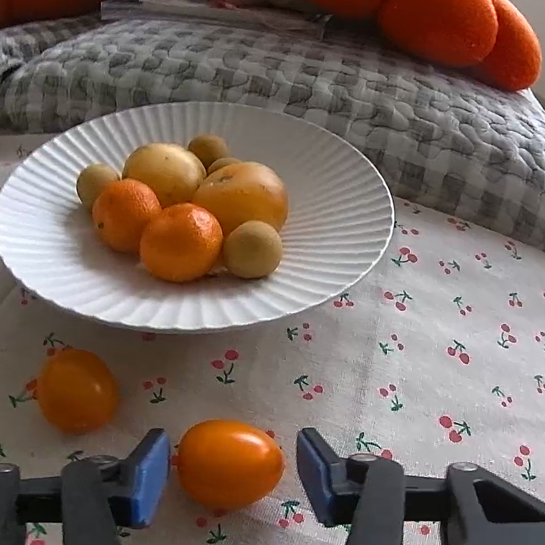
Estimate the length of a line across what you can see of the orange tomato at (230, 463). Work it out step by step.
Real span: about 3.2 cm
Opposite edges: (230, 420), (230, 509)
Span in pixels = 509 - 420 = 89 px
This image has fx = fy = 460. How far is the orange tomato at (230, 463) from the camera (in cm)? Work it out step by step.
Depth = focal length * real span / span in pixels = 460 * 3.2 / 89 = 16.5 cm
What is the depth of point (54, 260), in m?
0.204
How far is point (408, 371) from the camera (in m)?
0.207
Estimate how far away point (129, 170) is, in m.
0.240
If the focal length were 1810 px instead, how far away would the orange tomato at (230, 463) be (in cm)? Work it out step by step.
Depth = focal length * real span / span in pixels = 1810 * 3.2 / 89 = 65.1 cm
